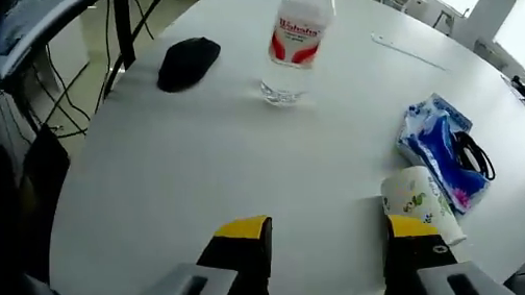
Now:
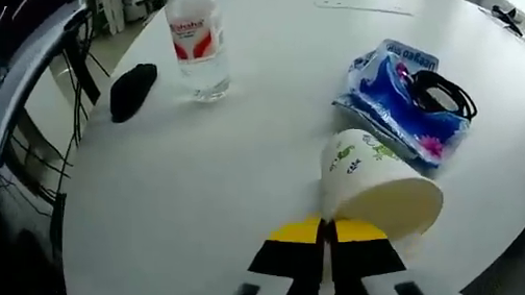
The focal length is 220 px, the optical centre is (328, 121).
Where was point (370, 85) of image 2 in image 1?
[426, 135]
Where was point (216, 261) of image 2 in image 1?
[276, 268]
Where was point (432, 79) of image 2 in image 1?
[466, 140]
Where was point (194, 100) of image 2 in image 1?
[261, 98]
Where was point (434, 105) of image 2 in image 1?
[467, 164]
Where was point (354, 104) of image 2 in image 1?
[412, 148]
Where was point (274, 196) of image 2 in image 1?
[340, 214]
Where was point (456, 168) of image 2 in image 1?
[472, 218]
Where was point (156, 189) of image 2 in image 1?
[211, 180]
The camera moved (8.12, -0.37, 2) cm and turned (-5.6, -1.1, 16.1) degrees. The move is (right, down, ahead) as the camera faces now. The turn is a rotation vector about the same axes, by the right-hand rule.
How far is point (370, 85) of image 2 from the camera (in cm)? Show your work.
In image 1: (426, 135)
Lens distortion: too large to triangulate
Depth by eye ≈ 24.4 cm
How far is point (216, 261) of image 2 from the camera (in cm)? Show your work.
In image 1: (276, 268)
Lens distortion: too large to triangulate
Depth by eye ≈ 12.9 cm
